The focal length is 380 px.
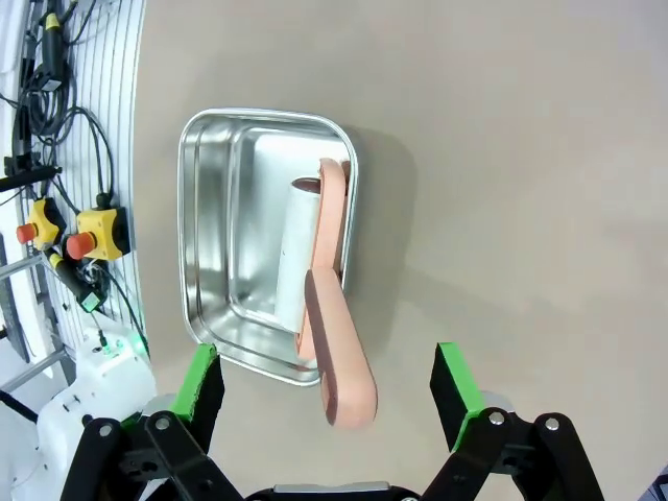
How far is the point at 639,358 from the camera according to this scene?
0.225 m

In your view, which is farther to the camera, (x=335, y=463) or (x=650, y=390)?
(x=335, y=463)

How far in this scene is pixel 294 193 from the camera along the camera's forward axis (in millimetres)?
234

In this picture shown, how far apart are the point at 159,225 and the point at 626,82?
0.412 metres

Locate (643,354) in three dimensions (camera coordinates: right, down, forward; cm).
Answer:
(24.5, 7.7, 22.3)

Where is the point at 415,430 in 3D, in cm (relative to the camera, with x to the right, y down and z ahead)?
(7.3, 15.7, 31.4)

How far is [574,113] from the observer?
20.0 centimetres

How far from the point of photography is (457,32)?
0.211 meters

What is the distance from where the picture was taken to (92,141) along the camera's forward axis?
1.784 ft

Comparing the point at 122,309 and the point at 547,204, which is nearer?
the point at 547,204

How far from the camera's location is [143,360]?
0.646 metres

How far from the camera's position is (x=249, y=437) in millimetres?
394

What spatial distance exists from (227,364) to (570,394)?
323 mm

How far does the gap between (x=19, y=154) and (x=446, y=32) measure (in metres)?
0.869

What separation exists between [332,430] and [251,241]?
0.651ft

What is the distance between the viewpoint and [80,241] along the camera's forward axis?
0.494 m

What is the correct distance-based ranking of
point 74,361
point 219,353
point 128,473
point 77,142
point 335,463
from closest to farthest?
point 128,473, point 219,353, point 335,463, point 77,142, point 74,361

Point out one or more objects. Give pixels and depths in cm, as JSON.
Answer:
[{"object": "pan", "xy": [214, 240], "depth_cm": 29.7}, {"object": "handle", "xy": [330, 334], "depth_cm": 15.9}]
